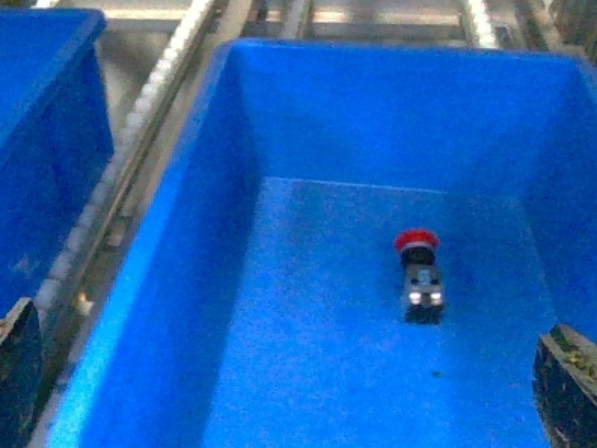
**Question:** Range to the spot at (174, 281) (mm)? Just the number.
**Answer:** 432

**Question:** So how far away from us is the spot at (297, 432) in this picture (mm)? Just the number.
**Answer:** 457

**Question:** Of the spot at (151, 101) and the spot at (68, 144), which sits deeper in the scene?
**Answer:** spot at (151, 101)

**Question:** How far away from the viewer does the spot at (493, 293) sit (mm)? Just the number.
**Answer:** 568

**Question:** How far away does the spot at (285, 275) sit from the point where this was shot (mm)? Just the number.
**Answer:** 584

**Question:** How far into the scene is the spot at (281, 417), counting from the camera (mm)? Just the number.
**Answer:** 465

**Question:** How far off is the spot at (297, 432) from the spot at (68, 144) (mm)? Just the number.
**Answer:** 371

